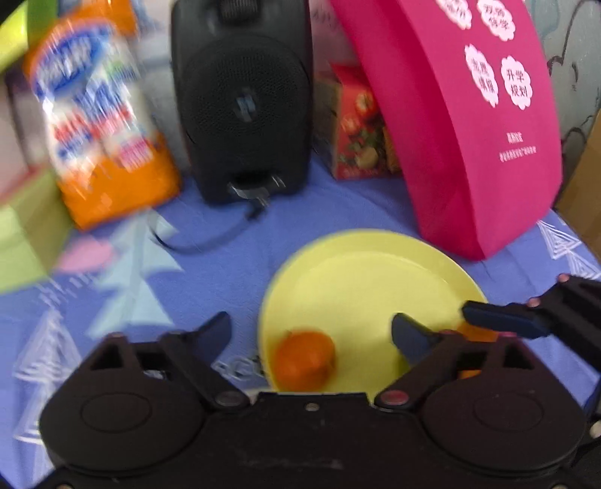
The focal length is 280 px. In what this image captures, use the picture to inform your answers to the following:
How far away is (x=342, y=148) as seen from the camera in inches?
11.61

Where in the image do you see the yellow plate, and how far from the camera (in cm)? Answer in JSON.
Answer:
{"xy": [376, 271], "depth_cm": 23.6}

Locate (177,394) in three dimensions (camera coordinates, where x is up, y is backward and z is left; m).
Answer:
(-0.036, -0.057, 0.033)

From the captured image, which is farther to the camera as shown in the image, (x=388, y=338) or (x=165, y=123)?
(x=165, y=123)

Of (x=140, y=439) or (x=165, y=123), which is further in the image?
(x=165, y=123)

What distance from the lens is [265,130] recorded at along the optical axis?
239 millimetres

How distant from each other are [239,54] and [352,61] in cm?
18.6

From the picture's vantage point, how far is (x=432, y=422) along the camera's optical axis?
0.05 meters

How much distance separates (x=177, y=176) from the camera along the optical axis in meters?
0.29

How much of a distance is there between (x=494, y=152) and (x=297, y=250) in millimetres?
218

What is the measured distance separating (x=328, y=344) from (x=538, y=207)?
0.35 metres

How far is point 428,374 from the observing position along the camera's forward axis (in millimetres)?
70

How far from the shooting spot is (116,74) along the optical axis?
19.4 centimetres

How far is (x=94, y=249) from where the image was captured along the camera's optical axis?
237mm

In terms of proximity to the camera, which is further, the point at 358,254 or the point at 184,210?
the point at 184,210

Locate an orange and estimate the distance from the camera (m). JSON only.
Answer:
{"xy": [304, 359], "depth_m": 0.155}

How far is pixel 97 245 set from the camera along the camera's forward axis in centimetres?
24.2

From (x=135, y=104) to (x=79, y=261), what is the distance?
177 millimetres

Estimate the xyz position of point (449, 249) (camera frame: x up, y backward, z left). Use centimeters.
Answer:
(-0.2, -25.3, -13.8)
